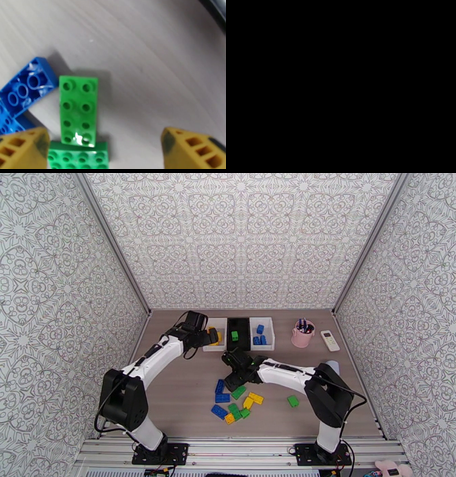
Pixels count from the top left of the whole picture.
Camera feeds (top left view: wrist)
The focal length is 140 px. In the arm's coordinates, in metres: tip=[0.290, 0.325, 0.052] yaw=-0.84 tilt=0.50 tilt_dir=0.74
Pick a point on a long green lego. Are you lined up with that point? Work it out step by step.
Long green lego: pixel (78, 110)
Spot straight below the gripper: (109, 118)
Error right in the image ≈ -0.026 m
Error up in the image ≈ 0.015 m
Image right, in the arm's axes = (cos(yaw), sin(yaw)) = (cos(-0.84), sin(-0.84)) = (0.667, -0.745)
Image up, in the arm's axes = (-sin(yaw), cos(yaw)) = (0.745, 0.667)
Move = error right × image right + error up × image up = -0.026 × (0.667, -0.745) + 0.015 × (0.745, 0.667) = (-0.006, 0.029) m
Target = tip + move = (0.290, 0.325) + (-0.006, 0.029) = (0.284, 0.354) m
Distance to move = √((-0.006)² + 0.029²) = 0.030 m
Lined up (within 0.02 m)? 0.030 ≥ 0.02, so no
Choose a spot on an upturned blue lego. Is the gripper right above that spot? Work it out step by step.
Upturned blue lego: pixel (28, 86)
Spot straight below the gripper: (109, 118)
Error right in the image ≈ -0.073 m
Error up in the image ≈ 0.032 m
Image right, in the arm's axes = (cos(yaw), sin(yaw)) = (cos(-0.84), sin(-0.84)) = (0.667, -0.745)
Image up, in the arm's axes = (-sin(yaw), cos(yaw)) = (0.745, 0.667)
Move = error right × image right + error up × image up = -0.073 × (0.667, -0.745) + 0.032 × (0.745, 0.667) = (-0.025, 0.076) m
Target = tip + move = (0.290, 0.325) + (-0.025, 0.076) = (0.265, 0.401) m
Distance to move = √((-0.025)² + 0.076²) = 0.080 m
Lined up (within 0.02 m)? 0.080 ≥ 0.02, so no
